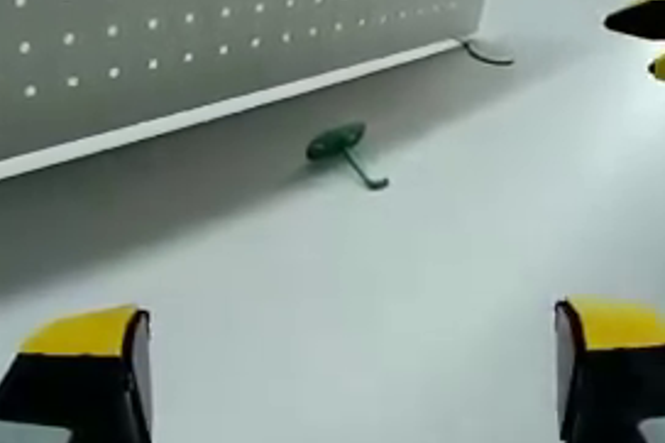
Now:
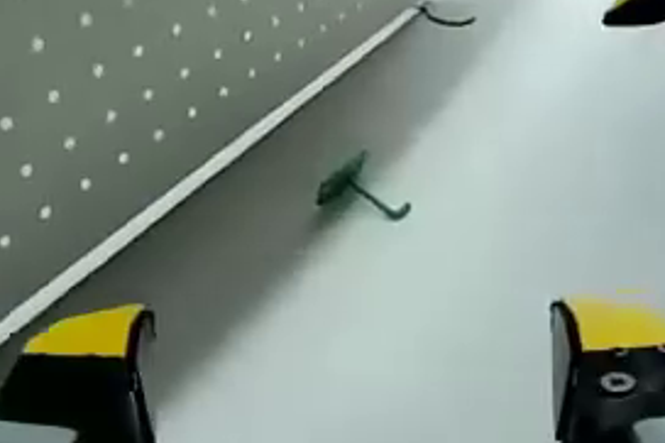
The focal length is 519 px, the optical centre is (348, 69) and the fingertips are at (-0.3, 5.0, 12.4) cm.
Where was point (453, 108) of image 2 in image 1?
[467, 124]
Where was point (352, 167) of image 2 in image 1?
[347, 135]
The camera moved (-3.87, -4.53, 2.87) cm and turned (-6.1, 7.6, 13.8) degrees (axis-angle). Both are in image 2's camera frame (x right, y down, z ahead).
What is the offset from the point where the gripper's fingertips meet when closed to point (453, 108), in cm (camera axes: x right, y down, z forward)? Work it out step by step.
Same point in image 1: (467, 124)
Lens distortion: small
Corrected for the turn = (467, 124) rotated by (6.1, -7.6, -13.8) degrees = (399, 47)
Shift in y = 47 - 108 = -61 px
Pixels from centre = 47 - 69 = -22 px
Depth = (focal length * move down - pixels from centre * move ahead) / shift = (519 * (-4.53) - (-22) * 2.87) / (-61) = (-2351.07 - (-63.14)) / (-61) = -2287.93 / (-61) = 37.5 cm
Right of the camera = (x - centre x) * depth / focal length = (453 - 348) * 37.5 / 519 = 7.6 cm
Down from the camera = (y - centre y) * depth / focal length = (108 - 69) * 37.5 / 519 = 2.8 cm
From the fingertips = (right, down, depth) - fingertips = (7.6, 2.8, 37.5) - (-0.3, 5.0, 12.4) = (7.9, -2.2, 25.1) cm
Between the fingers? no
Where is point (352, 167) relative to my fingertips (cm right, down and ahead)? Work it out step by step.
Same point in image 1: (347, 135)
Lens distortion: small
Corrected for the turn = (347, 135) rotated by (6.1, -7.6, -13.8) degrees = (288, 87)
Shift in y = 87 - 167 = -80 px
Pixels from centre = 87 - 69 = 18 px
Depth = (focal length * move down - pixels from centre * move ahead) / shift = (519 * (-4.53) - 18 * 2.87) / (-80) = (-2351.07 - 51.66) / (-80) = -2402.73 / (-80) = 30.0 cm
Right of the camera = (x - centre x) * depth / focal length = (352 - 348) * 30.0 / 519 = 0.2 cm
Down from the camera = (y - centre y) * depth / focal length = (167 - 69) * 30.0 / 519 = 5.7 cm
From the fingertips = (right, down, depth) - fingertips = (0.2, 5.7, 30.0) - (-0.3, 5.0, 12.4) = (0.5, 0.7, 17.6) cm
Between the fingers? no
